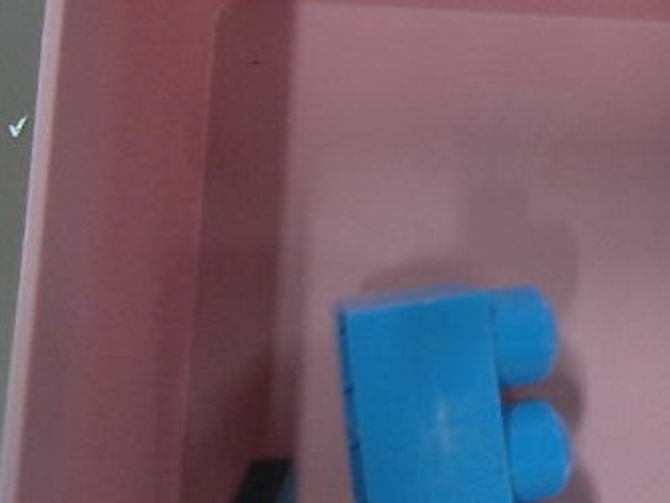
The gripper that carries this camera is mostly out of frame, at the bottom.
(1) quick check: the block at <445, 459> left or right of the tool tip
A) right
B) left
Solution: B
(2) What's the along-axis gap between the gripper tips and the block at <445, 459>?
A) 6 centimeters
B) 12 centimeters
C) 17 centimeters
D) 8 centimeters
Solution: D
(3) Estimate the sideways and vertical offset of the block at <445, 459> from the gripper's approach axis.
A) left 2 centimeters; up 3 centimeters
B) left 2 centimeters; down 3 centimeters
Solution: B
